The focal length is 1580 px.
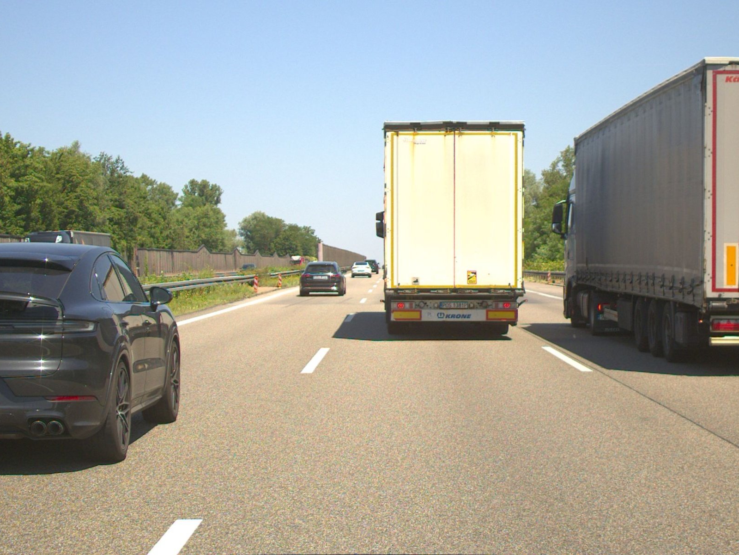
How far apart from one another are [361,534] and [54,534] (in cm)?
171

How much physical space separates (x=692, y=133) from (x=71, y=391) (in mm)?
13678

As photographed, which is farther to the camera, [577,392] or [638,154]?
[638,154]

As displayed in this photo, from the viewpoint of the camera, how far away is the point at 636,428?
1415 cm

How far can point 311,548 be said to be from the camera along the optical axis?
8.38 m

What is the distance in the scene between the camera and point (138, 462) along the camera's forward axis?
39.2ft

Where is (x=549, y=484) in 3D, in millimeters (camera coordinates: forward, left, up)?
(10685, -1213, -1389)

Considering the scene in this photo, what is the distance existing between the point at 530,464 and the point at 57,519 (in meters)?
3.81

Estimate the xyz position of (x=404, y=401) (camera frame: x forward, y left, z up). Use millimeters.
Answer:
(17046, -379, -1320)

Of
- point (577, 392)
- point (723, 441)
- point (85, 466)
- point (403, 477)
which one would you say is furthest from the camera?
point (577, 392)

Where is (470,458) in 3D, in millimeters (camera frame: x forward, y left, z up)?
(12087, -773, -1370)

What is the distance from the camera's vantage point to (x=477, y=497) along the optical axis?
1019 centimetres

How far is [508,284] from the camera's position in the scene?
28063 mm

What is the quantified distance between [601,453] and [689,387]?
6.52 metres

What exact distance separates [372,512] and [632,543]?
5.57ft

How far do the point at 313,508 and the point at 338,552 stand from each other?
4.80ft

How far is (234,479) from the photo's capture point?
10.9 meters

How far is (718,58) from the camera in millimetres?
19820

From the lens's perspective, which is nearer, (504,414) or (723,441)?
(723,441)

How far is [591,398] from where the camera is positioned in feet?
56.2

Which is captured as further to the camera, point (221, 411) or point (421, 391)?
point (421, 391)

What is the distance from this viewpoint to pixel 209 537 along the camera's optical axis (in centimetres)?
875

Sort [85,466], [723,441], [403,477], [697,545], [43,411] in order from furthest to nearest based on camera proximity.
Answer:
[723,441]
[403,477]
[85,466]
[43,411]
[697,545]
